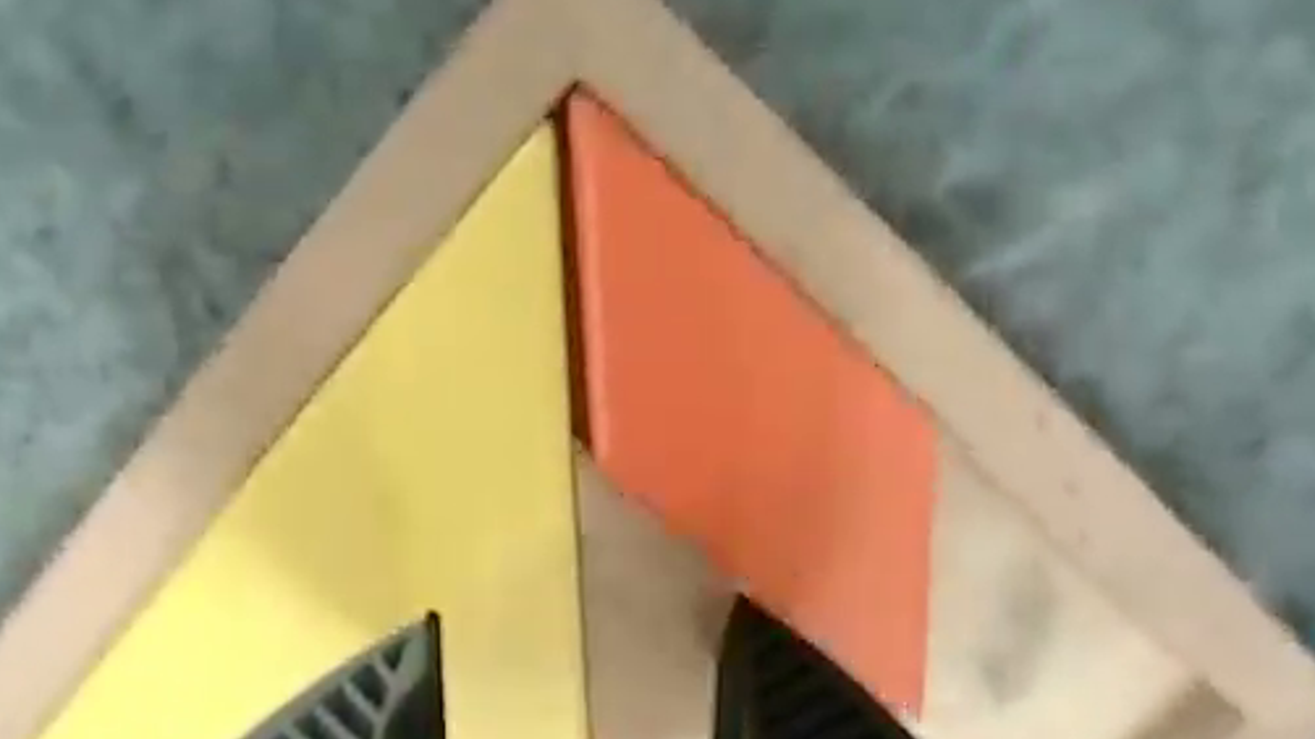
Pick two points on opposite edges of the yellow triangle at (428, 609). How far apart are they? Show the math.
Physical size: about 4.4 cm
Endpoints: (255, 469), (585, 735)
Size in pixels = sqrt((585 - 255)^2 + (735 - 469)^2) = 424 px
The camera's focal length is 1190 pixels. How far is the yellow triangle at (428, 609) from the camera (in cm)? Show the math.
Distance from the camera = focal length * physical size / size in pixels = 1190 * 4.4 / 424 = 12.3 cm
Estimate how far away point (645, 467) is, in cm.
11.5
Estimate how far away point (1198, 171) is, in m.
0.114
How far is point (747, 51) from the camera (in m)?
0.110
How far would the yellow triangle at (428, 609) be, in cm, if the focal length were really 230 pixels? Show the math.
Distance from the camera = focal length * physical size / size in pixels = 230 * 4.4 / 424 = 2.4 cm
